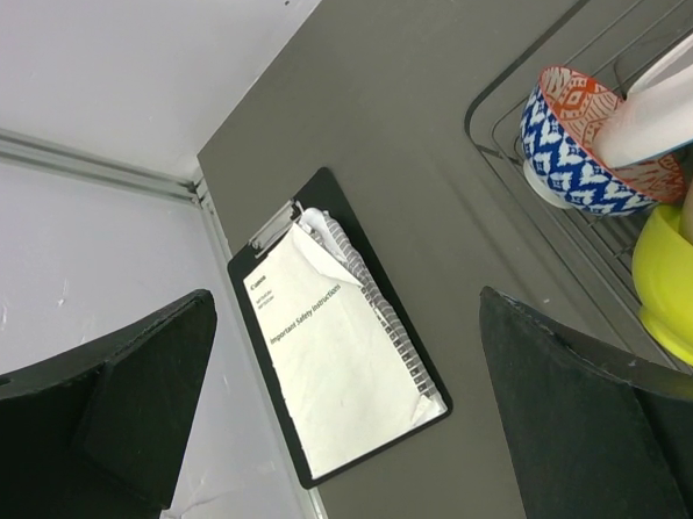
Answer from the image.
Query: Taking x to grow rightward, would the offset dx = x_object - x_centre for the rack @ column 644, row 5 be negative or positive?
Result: positive
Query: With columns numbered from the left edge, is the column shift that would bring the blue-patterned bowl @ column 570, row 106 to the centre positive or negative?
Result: negative
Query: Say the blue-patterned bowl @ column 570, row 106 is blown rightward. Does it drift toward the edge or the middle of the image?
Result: the edge
